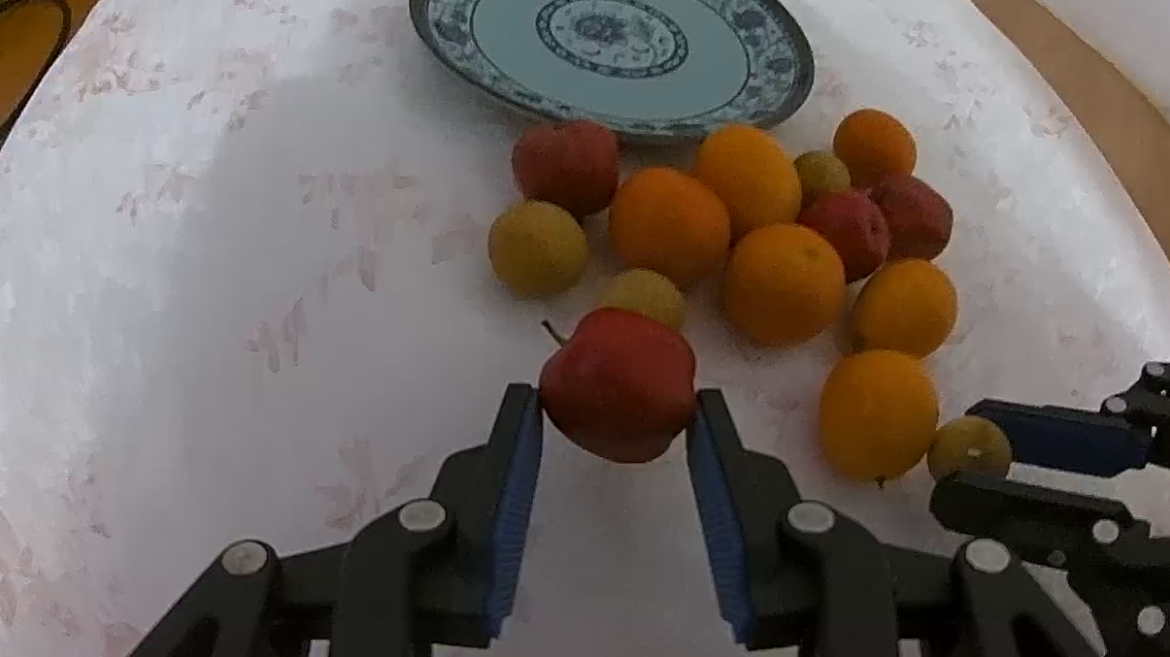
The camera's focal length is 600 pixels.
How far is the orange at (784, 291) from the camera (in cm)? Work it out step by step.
Physical span ≈ 3.3 cm
Edges: (784, 224), (784, 344)
Span in the image = 344 − 224 = 120 px
Depth = focal length × physical span ÷ span in the image = 600 × 3.3 ÷ 120 = 16.5 cm
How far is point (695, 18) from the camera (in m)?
0.271
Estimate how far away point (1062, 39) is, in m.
0.480
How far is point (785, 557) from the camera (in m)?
0.073
